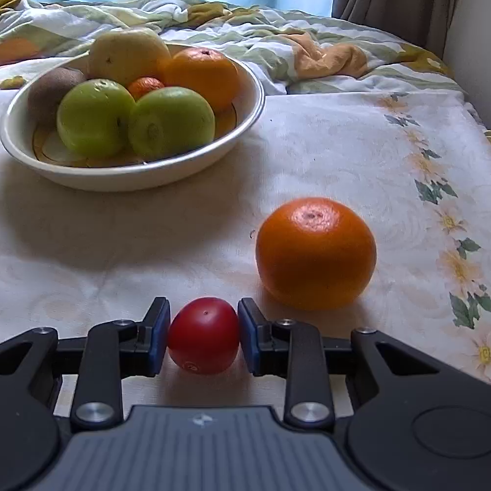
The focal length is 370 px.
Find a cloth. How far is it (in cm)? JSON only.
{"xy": [22, 251], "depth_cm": 19.8}
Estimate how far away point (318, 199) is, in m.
0.171
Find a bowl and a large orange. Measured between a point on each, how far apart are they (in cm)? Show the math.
Bowl: pixel (17, 126), depth ~ 24.6 cm
Large orange: pixel (314, 248), depth ~ 15.1 cm
Gap across the image ~ 20.4 cm
Depth gap = 24.6 - 15.1 = 9.5 cm
Total distance = sqrt(gap across the image**2 + depth gap**2) = sqrt(20.4**2 + 9.5**2) = 22.5 cm
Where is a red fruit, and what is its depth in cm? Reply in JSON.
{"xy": [205, 330], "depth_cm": 12.0}
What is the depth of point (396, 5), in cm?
103.8
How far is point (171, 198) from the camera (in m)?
0.226
